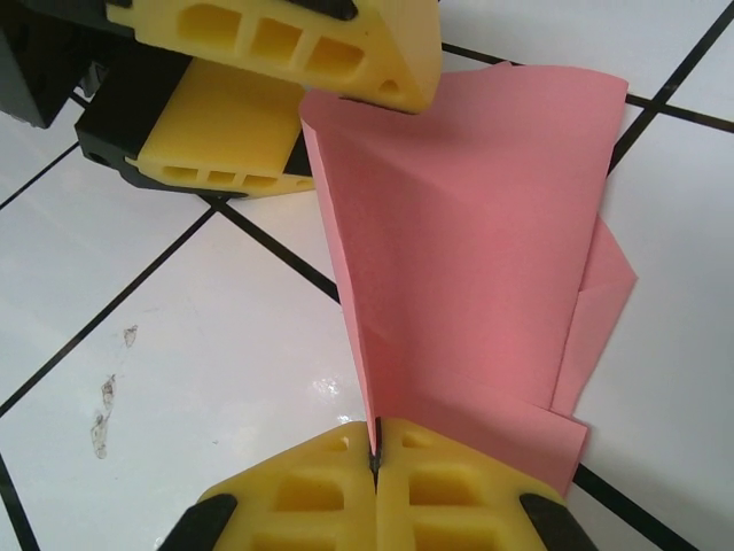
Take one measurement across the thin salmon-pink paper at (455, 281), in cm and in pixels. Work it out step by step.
Real size: about 7.3 cm
Edges: (339, 286), (632, 274)
Size in pixels = sqrt((632 - 339)^2 + (286 - 274)^2) = 293 px
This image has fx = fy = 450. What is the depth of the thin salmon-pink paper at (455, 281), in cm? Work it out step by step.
Distance = focal length * real size / size in pixels = 450 * 7.3 / 293 = 11.2 cm
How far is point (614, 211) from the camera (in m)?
0.117
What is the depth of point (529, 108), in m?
0.137
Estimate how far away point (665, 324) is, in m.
0.100
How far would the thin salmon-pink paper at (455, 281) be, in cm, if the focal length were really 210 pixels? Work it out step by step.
Distance = focal length * real size / size in pixels = 210 * 7.3 / 293 = 5.2 cm
